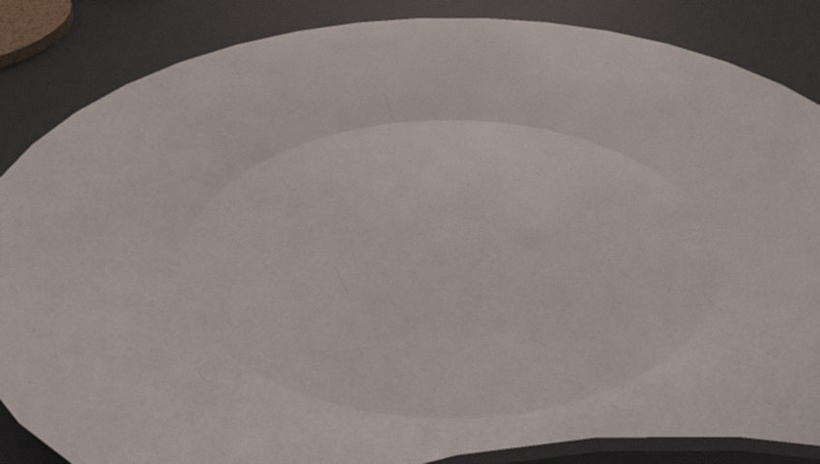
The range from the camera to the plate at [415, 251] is 30 centimeters.
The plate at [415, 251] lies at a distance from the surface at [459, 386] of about 5 centimeters.
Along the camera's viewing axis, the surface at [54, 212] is 31 centimeters out.
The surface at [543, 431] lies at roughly 24 centimeters from the camera.
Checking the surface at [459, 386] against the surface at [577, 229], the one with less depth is the surface at [459, 386].
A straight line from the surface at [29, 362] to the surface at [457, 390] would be 9 centimeters long.
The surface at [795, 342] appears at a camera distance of 26 centimeters.
